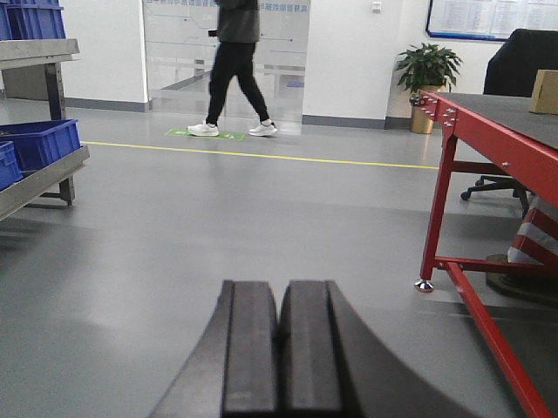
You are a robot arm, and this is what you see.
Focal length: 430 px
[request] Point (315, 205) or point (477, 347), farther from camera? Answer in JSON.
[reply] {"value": "point (315, 205)"}
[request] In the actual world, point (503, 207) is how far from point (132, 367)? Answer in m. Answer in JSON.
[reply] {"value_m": 2.38}
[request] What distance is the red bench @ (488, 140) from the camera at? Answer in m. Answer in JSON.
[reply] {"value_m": 1.30}
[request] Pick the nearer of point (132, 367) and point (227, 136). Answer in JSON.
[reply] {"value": "point (132, 367)"}
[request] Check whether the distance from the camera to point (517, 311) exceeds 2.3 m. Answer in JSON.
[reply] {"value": false}
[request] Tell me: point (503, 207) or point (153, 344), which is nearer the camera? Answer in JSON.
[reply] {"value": "point (153, 344)"}
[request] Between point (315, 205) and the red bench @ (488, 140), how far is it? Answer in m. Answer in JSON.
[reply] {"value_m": 1.39}
